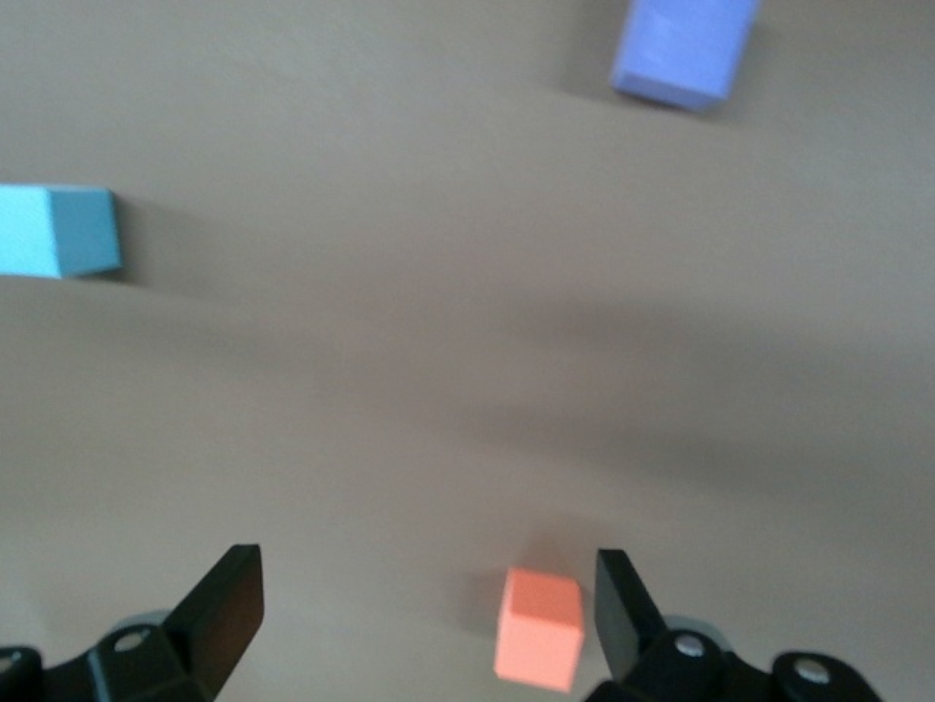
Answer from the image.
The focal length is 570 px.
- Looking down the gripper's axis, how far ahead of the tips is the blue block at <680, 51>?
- 18.3cm.
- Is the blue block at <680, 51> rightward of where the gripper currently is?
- Yes.
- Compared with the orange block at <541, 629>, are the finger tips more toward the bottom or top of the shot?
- Top.
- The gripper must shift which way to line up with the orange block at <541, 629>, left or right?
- Right.
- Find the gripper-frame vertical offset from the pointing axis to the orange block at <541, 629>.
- Down: 19.2cm.
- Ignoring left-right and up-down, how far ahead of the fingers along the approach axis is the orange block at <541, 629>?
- 26.3cm.
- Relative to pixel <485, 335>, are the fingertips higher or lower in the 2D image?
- Lower.
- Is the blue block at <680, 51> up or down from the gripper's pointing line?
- Up.
